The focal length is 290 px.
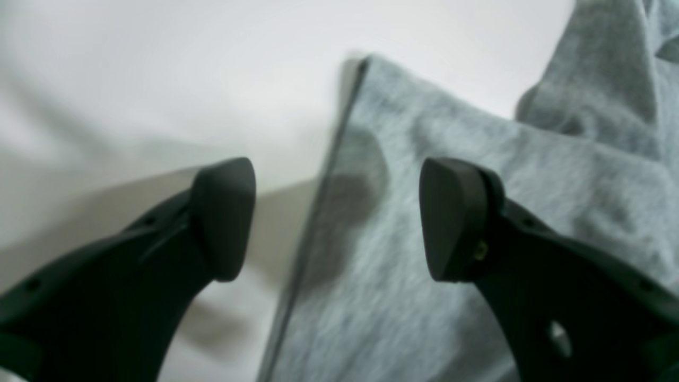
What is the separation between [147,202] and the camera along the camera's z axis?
0.339 ft

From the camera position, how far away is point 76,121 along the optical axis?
0.320 feet

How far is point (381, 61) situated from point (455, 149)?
0.181ft

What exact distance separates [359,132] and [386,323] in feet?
0.282

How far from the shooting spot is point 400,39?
12.9 cm

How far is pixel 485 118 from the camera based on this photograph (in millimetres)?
146

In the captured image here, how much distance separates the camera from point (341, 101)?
12.3 cm

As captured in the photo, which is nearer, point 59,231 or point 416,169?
point 59,231

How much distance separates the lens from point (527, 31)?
149 millimetres

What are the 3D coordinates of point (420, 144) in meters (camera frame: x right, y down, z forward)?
(0.035, -0.023, 0.135)

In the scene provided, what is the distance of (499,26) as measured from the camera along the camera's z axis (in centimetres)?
14.4

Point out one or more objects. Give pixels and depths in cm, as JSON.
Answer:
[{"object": "grey t-shirt", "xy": [542, 168], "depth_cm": 16.0}]

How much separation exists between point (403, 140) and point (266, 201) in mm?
67

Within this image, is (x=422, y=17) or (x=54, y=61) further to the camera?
(x=422, y=17)

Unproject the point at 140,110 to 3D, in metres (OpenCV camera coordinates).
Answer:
(-0.074, -0.030, 0.103)

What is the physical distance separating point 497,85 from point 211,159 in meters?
0.140

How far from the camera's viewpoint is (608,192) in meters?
0.167

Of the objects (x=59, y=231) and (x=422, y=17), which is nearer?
(x=59, y=231)
